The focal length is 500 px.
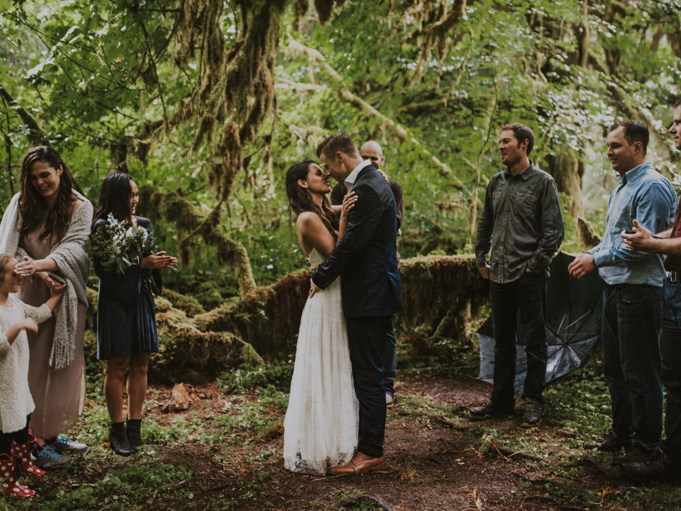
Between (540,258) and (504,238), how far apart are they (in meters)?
0.39

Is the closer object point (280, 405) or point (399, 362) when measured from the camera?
point (280, 405)

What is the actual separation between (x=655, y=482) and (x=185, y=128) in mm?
6800

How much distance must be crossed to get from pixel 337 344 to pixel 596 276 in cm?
288

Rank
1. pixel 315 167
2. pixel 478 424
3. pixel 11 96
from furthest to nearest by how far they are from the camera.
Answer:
pixel 11 96 > pixel 478 424 > pixel 315 167

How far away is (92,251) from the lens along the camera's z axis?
373cm

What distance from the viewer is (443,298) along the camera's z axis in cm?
629

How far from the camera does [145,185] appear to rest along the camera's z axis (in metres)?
7.34

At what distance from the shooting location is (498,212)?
461 centimetres

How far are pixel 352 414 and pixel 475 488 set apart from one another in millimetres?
902

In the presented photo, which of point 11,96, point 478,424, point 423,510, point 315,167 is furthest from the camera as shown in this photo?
point 11,96

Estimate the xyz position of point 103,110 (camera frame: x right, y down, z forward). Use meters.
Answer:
(-3.09, -1.90, 6.66)

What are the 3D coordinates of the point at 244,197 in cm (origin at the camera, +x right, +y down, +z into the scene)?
(-172, -105, 915)

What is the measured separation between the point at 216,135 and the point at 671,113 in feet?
43.8

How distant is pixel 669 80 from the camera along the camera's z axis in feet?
41.4

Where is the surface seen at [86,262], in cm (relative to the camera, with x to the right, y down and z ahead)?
(-188, 5, 380)

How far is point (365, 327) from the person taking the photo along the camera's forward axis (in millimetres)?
3434

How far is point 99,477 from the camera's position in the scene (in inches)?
133

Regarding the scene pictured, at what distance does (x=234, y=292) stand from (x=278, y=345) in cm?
129

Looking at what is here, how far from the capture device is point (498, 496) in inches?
117

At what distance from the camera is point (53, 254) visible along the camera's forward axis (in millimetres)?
3613

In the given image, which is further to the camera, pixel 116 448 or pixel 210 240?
pixel 210 240

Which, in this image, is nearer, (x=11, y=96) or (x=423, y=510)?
(x=423, y=510)
